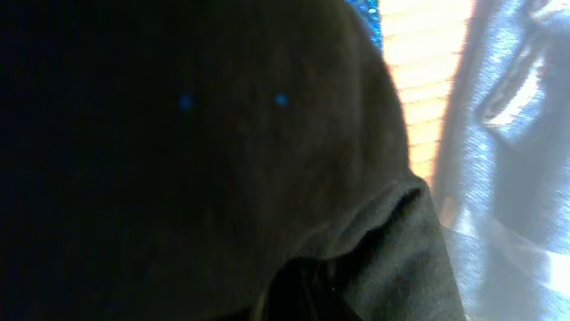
point (183, 258) range from camera:
8 cm
measured depth of point (495, 76):
11 cm
nearer the camera, point (119, 47) or point (413, 111):
point (119, 47)
shallower of point (347, 207) and point (434, 190):
point (347, 207)
lens-to-point (305, 172) distance:
10 cm
estimated 3D distance, point (413, 111) to point (434, 190):
4 cm
real distance point (305, 172) to point (495, 76):
8 cm
